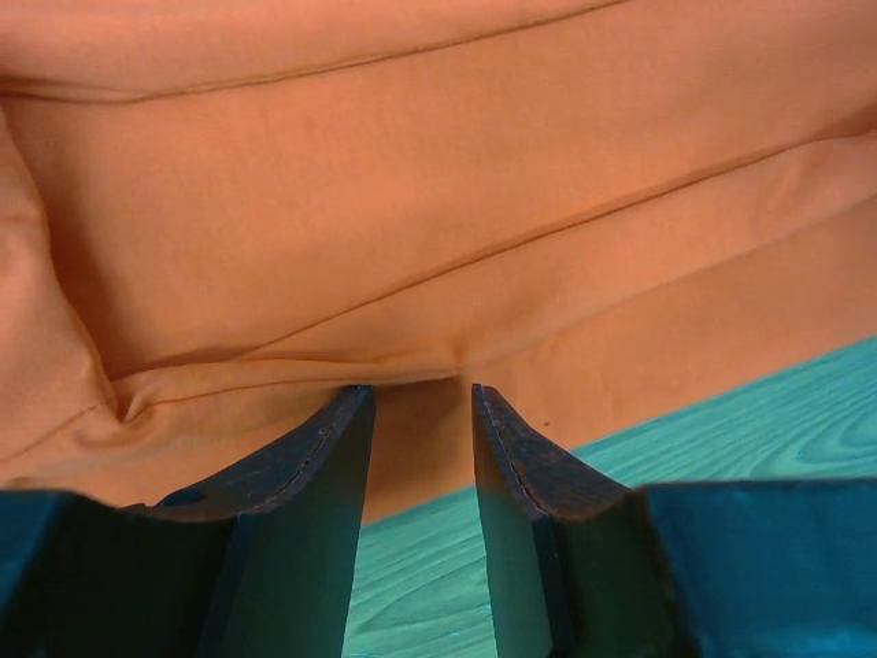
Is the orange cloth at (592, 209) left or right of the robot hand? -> Right for the orange cloth at (592, 209).
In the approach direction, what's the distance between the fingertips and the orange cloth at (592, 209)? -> It's 0.044 m.
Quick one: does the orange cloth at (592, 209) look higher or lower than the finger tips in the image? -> In the image, the orange cloth at (592, 209) appears higher than the finger tips.
